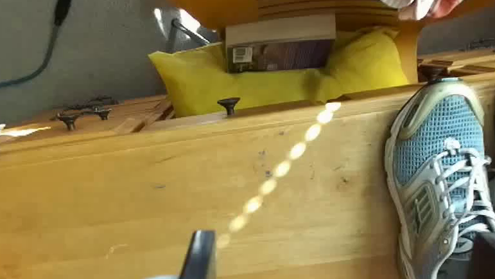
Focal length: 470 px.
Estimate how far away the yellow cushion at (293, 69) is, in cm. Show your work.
Real size: about 40.1 cm
Edges: (164, 83), (399, 59)
Size in pixels = sqrt((399 - 164)^2 + (83 - 59)^2) = 236 px
Distance from the camera = focal length * real size / size in pixels = 470 * 40.1 / 236 = 79.9 cm
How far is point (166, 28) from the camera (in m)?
1.229
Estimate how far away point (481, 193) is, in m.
0.479
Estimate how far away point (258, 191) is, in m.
0.561
